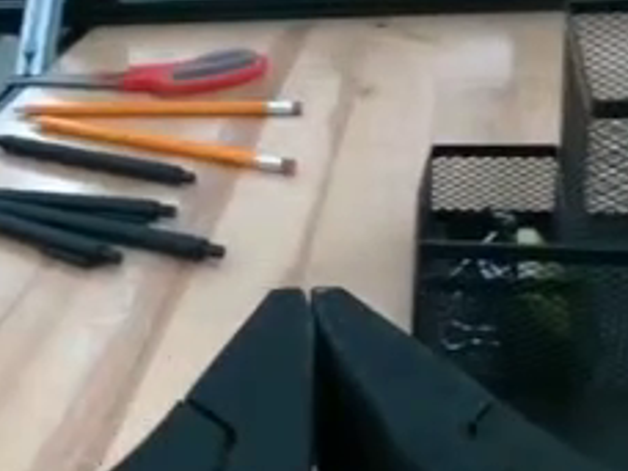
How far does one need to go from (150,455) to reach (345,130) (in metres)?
0.437

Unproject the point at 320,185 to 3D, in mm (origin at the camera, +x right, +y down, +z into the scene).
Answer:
(2, -25, 443)

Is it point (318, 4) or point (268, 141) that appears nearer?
point (268, 141)

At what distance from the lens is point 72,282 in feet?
1.250

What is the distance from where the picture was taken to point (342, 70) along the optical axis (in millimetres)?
573

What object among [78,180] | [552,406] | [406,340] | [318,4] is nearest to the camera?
[406,340]

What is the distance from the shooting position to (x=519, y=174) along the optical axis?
1.259 ft

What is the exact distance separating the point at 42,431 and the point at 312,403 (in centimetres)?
24.8

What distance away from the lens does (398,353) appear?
86mm

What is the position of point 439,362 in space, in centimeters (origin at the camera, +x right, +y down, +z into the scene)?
(1.1, 1.2, 8.5)

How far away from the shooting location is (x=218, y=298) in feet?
1.198

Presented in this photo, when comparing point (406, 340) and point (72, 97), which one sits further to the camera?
point (72, 97)

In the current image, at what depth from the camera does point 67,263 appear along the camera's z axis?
395 millimetres

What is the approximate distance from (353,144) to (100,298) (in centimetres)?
17.4

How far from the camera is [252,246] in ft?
1.310

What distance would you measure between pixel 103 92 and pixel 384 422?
530 millimetres

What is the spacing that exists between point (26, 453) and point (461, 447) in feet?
0.845

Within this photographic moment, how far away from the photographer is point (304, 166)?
463 millimetres

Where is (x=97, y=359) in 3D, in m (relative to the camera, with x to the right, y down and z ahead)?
(-0.083, 0.047, 0.335)

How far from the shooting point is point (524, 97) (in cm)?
51.8

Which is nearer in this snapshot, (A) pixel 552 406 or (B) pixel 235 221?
(A) pixel 552 406

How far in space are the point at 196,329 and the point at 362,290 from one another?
69 mm

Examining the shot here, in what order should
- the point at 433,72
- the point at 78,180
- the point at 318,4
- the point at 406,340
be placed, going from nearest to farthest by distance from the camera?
the point at 406,340 → the point at 78,180 → the point at 433,72 → the point at 318,4
